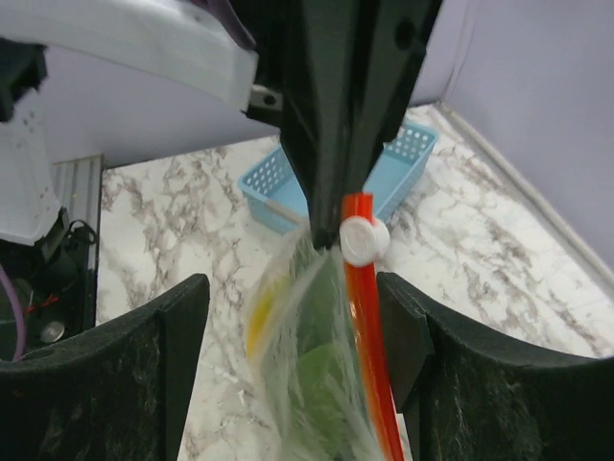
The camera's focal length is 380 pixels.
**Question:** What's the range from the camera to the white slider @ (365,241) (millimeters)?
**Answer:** 122

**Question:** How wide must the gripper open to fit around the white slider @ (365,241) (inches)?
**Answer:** 0.6

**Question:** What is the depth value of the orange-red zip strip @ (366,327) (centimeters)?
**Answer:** 12.5

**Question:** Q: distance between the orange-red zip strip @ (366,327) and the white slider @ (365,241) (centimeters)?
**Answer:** 2.9

